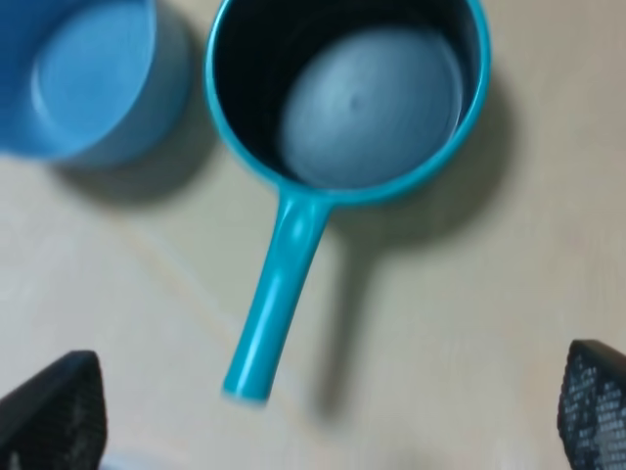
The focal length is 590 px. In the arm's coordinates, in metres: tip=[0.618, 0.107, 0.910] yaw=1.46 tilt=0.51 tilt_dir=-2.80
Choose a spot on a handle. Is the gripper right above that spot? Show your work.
Handle: pixel (303, 215)
Where the gripper would land: (390, 319)
Offset right in the image ≈ -0.025 m
Offset up in the image ≈ 0.043 m
Image right, in the arm's axes = (cos(yaw), sin(yaw)) = (cos(1.46), sin(1.46)) = (0.111, 0.994)
Image up, in the arm's axes = (-sin(yaw), cos(yaw)) = (-0.994, 0.111)
Move = offset right × image right + offset up × image up = -0.025 × (0.111, 0.994) + 0.043 × (-0.994, 0.111) = (-0.046, -0.020) m
Target = tip + move = (0.618, 0.107) + (-0.046, -0.020) = (0.572, 0.087) m
Distance to move = √((-0.046)² + (-0.020)²) = 0.050 m
Lined up (within 0.02 m)? 0.050 ≥ 0.02, so no
